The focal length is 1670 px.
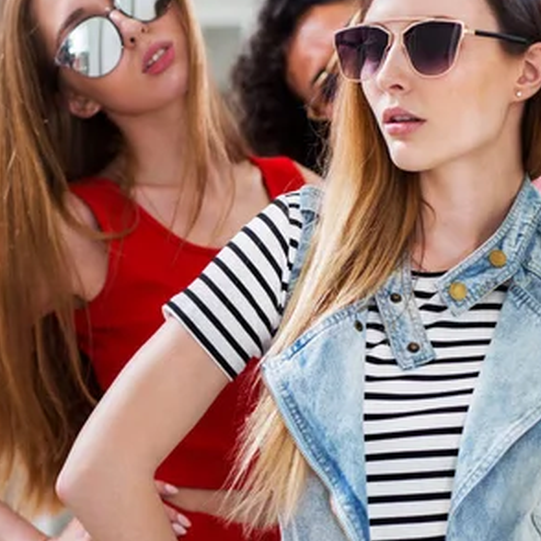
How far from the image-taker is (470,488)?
58.1 inches

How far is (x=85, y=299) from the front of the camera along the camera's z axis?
78.6 inches

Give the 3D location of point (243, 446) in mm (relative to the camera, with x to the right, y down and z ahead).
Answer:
(-28, 186, 1761)

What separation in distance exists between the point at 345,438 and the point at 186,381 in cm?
19

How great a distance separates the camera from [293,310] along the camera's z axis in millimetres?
1613

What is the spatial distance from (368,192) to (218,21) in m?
4.96

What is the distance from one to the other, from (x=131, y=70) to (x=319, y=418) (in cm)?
63

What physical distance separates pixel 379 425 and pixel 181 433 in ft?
0.73

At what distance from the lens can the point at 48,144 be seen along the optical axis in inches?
79.6

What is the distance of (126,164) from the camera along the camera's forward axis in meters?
2.11

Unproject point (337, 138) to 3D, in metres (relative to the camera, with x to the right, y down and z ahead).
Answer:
(0.07, -0.13, 1.71)

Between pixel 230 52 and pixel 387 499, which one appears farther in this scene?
pixel 230 52

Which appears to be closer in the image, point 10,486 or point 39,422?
point 39,422

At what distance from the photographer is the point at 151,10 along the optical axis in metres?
1.99

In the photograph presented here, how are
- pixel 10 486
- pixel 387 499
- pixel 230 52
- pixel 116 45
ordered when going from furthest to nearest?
pixel 230 52 > pixel 10 486 > pixel 116 45 > pixel 387 499

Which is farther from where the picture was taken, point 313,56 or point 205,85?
point 313,56

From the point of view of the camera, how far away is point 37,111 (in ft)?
6.66

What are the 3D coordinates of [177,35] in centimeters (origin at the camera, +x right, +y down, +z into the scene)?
(-11, -28, 202)

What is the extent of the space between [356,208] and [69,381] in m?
0.54

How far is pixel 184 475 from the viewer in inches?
76.5

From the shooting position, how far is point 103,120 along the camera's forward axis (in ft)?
7.04

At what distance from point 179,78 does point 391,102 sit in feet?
1.57

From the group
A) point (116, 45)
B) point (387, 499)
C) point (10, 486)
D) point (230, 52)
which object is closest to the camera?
point (387, 499)
